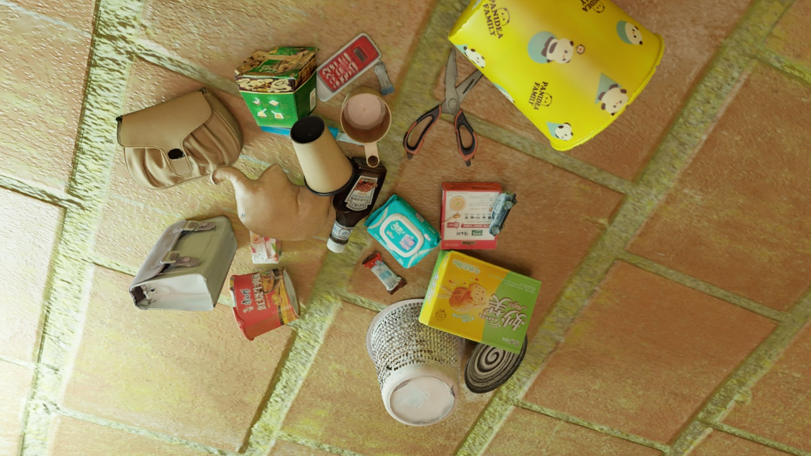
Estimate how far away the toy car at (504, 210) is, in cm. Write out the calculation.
Endpoints: (512, 192), (490, 233)
True span ≈ 8.8 cm
Apparent span = sqrt((512 - 490)^2 + (233 - 192)^2) = 47 px
Focal length ≈ 580 px
Distance = focal length * true span / apparent span = 580 * 8.8 / 47 = 108.6 cm
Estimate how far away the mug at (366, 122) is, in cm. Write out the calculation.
Endpoints: (368, 88), (369, 166)
True span ≈ 13.5 cm
Apparent span = sqrt((369 - 368)^2 + (166 - 88)^2) = 78 px
Distance = focal length * true span / apparent span = 580 * 13.5 / 78 = 100.4 cm
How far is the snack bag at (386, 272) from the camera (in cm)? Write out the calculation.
Endpoints: (368, 255), (399, 288)
True span ≈ 9.3 cm
Apparent span = sqrt((399 - 368)^2 + (288 - 255)^2) = 45 px
Distance = focal length * true span / apparent span = 580 * 9.3 / 45 = 119.9 cm
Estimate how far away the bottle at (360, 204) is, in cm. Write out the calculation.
Endpoints: (369, 165), (332, 251)
True span ≈ 17.9 cm
Apparent span = sqrt((369 - 332)^2 + (251 - 165)^2) = 94 px
Distance = focal length * true span / apparent span = 580 * 17.9 / 94 = 110.4 cm
